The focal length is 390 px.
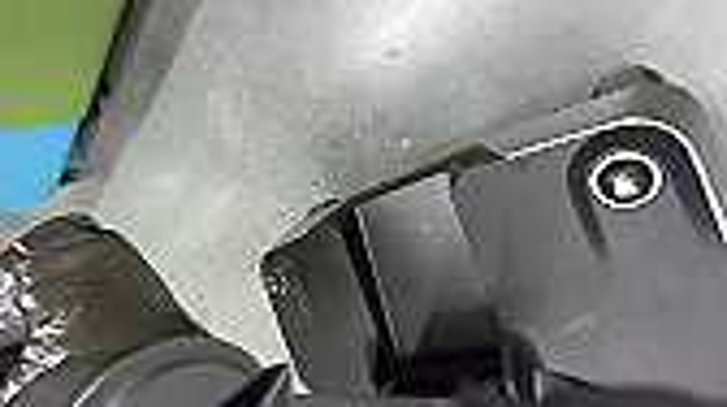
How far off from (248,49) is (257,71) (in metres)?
0.053

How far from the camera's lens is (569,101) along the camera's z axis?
2.008ft

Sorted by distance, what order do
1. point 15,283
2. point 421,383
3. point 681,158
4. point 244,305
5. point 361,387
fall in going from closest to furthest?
point 681,158
point 15,283
point 421,383
point 361,387
point 244,305

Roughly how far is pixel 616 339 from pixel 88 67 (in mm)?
1316

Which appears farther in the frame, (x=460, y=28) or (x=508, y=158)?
(x=460, y=28)

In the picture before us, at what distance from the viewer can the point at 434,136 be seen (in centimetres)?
74.7

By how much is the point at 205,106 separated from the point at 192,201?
339 mm

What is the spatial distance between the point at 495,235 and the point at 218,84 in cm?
84.7

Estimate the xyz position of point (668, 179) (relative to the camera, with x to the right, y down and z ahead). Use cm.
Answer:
(26.9, -2.1, 34.3)

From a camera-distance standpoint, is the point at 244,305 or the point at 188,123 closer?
the point at 188,123

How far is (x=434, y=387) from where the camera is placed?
50.2cm

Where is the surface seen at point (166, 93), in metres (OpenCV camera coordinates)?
(-0.574, -0.325, 1.140)

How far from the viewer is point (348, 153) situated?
2.839 ft

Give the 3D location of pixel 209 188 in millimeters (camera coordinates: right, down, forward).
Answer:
(-463, -47, 1182)

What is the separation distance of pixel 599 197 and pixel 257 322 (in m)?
1.140

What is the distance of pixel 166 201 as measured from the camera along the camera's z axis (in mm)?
1335

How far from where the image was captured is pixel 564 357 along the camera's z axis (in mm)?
425

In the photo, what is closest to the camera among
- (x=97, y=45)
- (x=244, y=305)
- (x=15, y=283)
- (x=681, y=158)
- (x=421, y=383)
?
(x=681, y=158)

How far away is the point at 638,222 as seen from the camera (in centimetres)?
36.3

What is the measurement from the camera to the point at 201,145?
3.716 feet

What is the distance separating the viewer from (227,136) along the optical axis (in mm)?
1059

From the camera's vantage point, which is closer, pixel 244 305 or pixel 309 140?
pixel 309 140

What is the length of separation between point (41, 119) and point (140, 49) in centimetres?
35.4
